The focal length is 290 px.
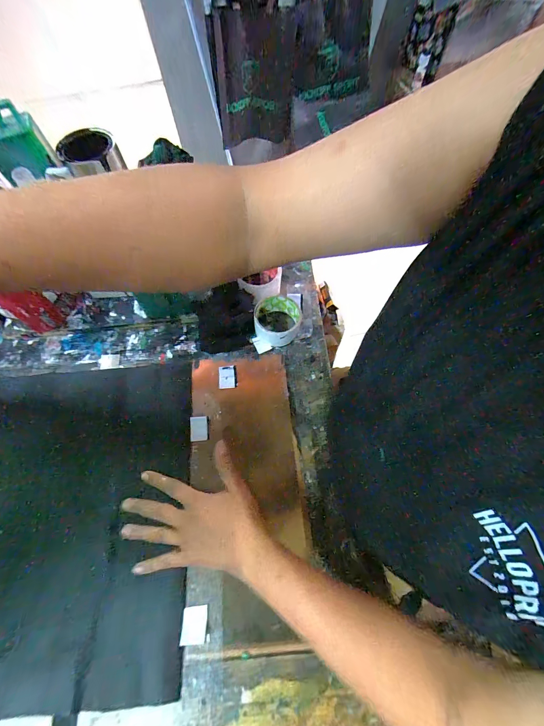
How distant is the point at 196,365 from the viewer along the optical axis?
52.8cm

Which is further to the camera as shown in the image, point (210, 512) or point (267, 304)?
point (267, 304)

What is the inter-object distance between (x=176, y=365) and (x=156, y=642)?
15.34 inches

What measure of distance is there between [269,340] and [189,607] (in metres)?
0.41

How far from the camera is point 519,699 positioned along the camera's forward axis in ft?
0.69

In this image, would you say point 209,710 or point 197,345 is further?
point 197,345

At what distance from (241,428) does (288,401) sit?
0.09m

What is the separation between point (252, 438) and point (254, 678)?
29.1cm

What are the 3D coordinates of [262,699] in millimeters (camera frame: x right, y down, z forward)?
(-10, 399, 336)

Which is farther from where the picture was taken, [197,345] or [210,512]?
[197,345]

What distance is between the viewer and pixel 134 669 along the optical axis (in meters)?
0.35

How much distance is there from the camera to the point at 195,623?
0.36 m

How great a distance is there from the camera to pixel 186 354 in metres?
0.54

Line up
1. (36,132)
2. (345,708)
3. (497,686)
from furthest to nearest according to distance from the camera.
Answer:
(36,132) → (345,708) → (497,686)

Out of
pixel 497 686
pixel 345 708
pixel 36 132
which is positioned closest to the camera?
pixel 497 686

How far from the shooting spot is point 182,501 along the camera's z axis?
0.37 m

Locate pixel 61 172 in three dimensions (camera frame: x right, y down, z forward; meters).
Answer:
(-0.276, -0.249, 0.395)

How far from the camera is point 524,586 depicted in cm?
16.5

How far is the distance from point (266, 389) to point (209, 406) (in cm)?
10.1

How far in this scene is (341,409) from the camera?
0.48 metres

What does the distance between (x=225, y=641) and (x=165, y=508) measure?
0.18m

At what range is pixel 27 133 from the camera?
0.52 m

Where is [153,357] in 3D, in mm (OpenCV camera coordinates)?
(-217, -8, 542)
